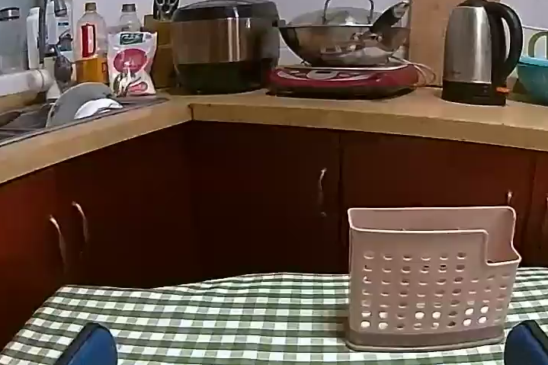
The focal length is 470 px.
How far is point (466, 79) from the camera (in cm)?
95.5
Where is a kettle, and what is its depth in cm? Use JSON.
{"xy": [483, 53], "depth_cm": 92.7}
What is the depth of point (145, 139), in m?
0.904
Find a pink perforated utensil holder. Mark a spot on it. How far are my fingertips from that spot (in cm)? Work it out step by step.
Where the fingertips would meet: at (311, 319), depth ~ 13.1 cm
Pink perforated utensil holder: at (432, 273), depth ~ 45.9 cm
Forward = object depth - fingertip depth = 45.9 - 13.1 = 32.8 cm
Right of the fingertips ~ 12.1 cm
Down from the fingertips ~ 4.3 cm
Total distance = sqrt(forward**2 + right**2 + down**2) = sqrt(32.8**2 + 12.1**2 + 4.3**2) = 35.2 cm
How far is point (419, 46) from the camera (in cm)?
126.1
